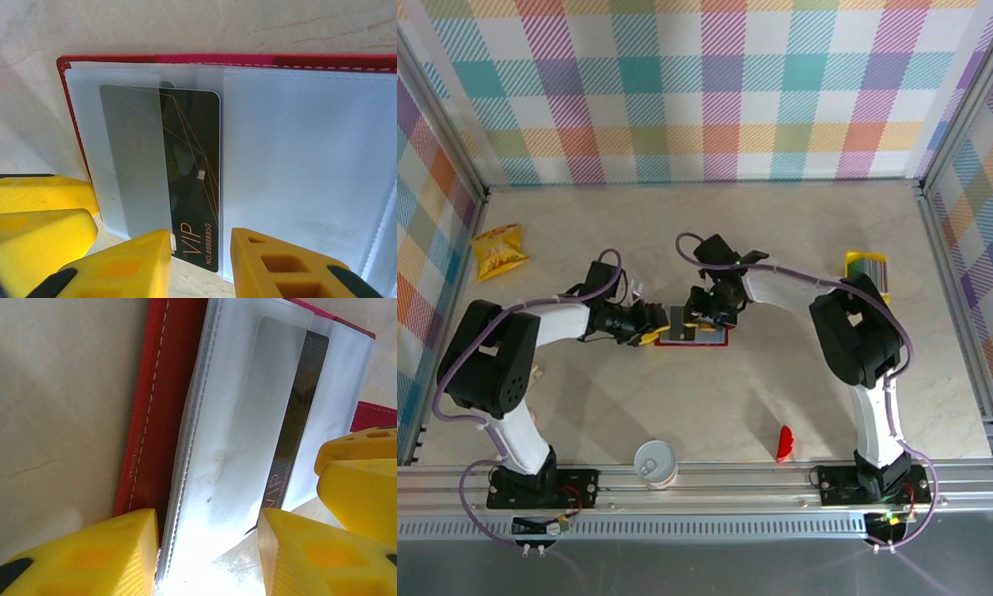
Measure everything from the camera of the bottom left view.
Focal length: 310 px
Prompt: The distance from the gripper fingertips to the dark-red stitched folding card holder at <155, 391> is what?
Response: around 4.4 cm

